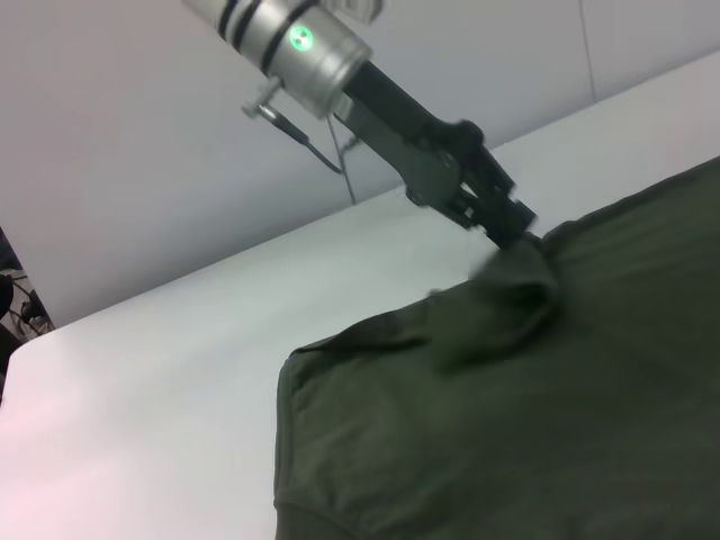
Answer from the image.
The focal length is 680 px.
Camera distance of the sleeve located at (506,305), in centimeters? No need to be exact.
50 centimeters from the camera.

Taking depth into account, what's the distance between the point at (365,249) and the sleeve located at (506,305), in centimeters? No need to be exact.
Estimated: 25 centimeters.

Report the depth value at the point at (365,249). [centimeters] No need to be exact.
The camera is 72 centimeters from the point at (365,249).

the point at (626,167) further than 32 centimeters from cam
Yes.

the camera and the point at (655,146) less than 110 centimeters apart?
Yes.

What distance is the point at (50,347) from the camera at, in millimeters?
The depth is 737 millimeters.

